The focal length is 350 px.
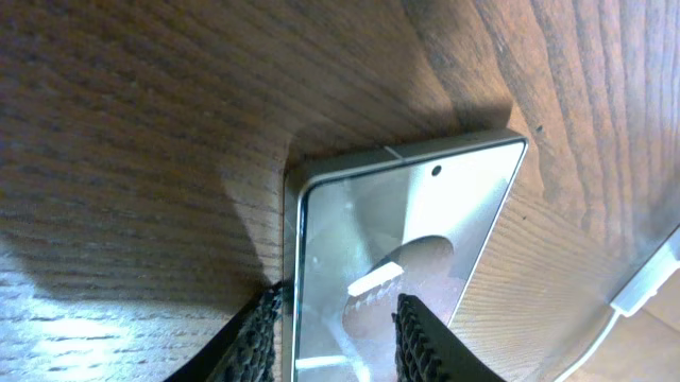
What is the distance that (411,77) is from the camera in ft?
0.274

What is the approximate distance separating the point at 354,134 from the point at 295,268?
0.118ft

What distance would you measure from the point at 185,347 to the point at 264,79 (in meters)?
0.072

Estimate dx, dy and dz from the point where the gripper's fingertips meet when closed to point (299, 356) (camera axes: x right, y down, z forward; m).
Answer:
(-0.012, 0.016, 0.008)

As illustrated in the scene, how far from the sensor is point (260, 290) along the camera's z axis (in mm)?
94

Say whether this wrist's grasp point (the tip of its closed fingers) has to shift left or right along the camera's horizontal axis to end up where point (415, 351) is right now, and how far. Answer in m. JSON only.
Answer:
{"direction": "right", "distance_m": 0.017}

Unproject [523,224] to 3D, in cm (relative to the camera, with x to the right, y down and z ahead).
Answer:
(9.0, 1.7, 17.1)

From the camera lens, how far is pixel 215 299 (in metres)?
0.087

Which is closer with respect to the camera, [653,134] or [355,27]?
[355,27]

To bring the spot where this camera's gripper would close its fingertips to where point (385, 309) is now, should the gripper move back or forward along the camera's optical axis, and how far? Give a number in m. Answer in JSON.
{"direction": "forward", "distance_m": 0.022}

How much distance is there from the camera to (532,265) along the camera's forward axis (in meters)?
0.215

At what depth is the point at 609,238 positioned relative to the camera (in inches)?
11.36

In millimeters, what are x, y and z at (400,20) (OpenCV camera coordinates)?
(12, -37, 74)

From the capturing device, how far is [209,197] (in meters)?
0.071

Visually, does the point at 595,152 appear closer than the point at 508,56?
No

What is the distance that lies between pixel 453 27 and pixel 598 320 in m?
0.642

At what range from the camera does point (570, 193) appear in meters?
0.183

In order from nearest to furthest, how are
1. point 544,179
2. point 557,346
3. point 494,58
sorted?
point 494,58, point 544,179, point 557,346

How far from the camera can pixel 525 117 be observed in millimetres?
120

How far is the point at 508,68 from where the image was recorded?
4.00 inches

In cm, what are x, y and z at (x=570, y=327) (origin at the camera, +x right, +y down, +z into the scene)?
(28.4, 17.0, 42.7)

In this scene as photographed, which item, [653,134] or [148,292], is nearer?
[148,292]

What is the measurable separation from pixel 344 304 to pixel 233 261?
0.118 feet

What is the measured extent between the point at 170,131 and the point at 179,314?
4.7 centimetres

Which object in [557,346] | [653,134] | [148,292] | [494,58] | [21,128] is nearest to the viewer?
[21,128]

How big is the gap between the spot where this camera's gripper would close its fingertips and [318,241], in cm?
2.6
